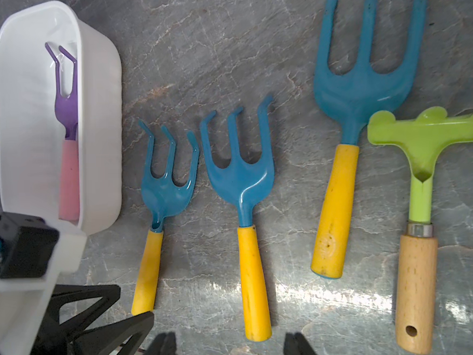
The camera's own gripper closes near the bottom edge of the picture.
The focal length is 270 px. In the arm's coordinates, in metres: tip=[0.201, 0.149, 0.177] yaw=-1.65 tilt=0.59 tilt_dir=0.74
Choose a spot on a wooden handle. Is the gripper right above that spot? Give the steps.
Wooden handle: at (415, 308)
Spot straight below the gripper: (309, 243)
Gap right in the picture ≈ 0.078 m
Gap up in the picture ≈ -0.030 m
Picture right, in the arm's axes = (cos(yaw), sin(yaw)) = (cos(-1.65), sin(-1.65)) = (-0.079, -0.997)
Picture up, in the arm's axes = (-sin(yaw), cos(yaw)) = (0.997, -0.079)
Move = gap right · picture right + gap up · picture up = 0.078 · (-0.079, -0.997) + (-0.030) · (0.997, -0.079) = (-0.036, -0.075) m
New position = tip + move = (0.201, 0.149) + (-0.036, -0.075) = (0.165, 0.074) m
Distance to move = √((-0.036)² + (-0.075)²) = 0.083 m
Lined up (within 0.02 m)? 0.083 ≥ 0.02, so no
